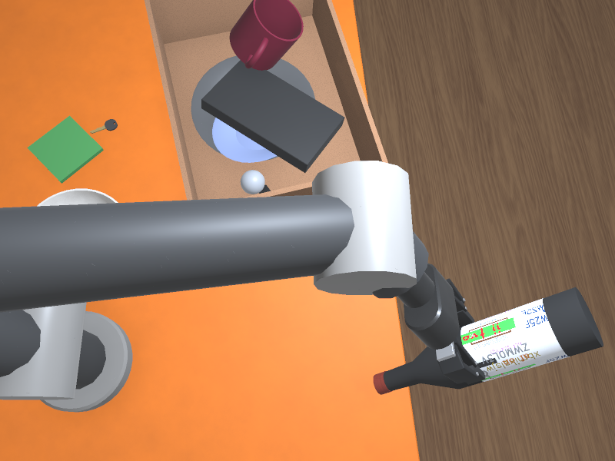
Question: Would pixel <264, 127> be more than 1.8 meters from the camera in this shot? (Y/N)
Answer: N.

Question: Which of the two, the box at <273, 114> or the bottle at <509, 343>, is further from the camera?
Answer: The box.

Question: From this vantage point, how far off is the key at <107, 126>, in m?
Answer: 0.947 meters.

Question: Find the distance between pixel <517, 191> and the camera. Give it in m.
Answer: 1.890 meters.

